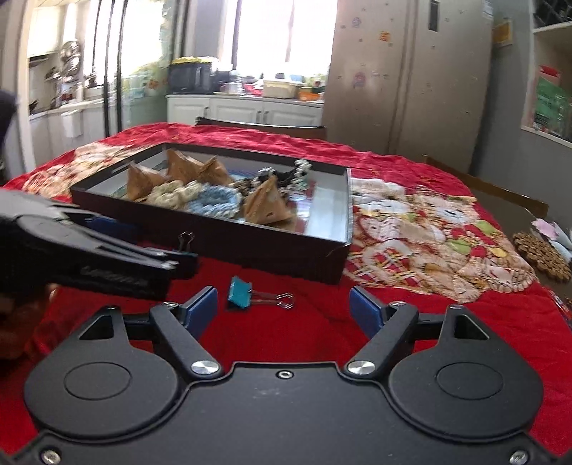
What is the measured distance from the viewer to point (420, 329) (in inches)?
3.26

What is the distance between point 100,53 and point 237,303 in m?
4.094

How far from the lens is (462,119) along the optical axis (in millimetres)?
1147

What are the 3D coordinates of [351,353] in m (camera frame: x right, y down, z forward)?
(0.044, 0.085, 0.158)

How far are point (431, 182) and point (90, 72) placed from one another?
4.223 meters

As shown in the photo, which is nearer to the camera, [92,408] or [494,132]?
[92,408]

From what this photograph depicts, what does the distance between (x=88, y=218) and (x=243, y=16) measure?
2602mm

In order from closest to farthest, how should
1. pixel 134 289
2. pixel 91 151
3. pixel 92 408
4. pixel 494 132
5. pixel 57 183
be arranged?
1. pixel 92 408
2. pixel 134 289
3. pixel 57 183
4. pixel 91 151
5. pixel 494 132

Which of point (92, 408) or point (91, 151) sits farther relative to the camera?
point (91, 151)

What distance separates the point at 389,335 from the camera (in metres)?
0.071

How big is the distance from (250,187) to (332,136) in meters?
1.220

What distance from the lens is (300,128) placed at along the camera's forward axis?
32.55 inches

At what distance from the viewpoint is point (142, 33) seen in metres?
1.533

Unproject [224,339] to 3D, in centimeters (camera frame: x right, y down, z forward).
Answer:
(-3.9, 7.5, 16.0)

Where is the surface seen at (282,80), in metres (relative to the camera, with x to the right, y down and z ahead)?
(-0.015, -1.134, 1.876)

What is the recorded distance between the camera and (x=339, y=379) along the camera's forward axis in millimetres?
53

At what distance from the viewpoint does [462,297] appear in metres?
0.209

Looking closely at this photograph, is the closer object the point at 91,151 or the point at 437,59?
the point at 91,151

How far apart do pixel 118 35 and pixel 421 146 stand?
7.165 ft

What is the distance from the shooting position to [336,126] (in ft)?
4.569

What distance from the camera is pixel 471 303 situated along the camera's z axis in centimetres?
20.1

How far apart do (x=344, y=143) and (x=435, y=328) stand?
1.453 meters

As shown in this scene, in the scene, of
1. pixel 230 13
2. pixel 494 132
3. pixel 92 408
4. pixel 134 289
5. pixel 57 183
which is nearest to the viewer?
pixel 92 408
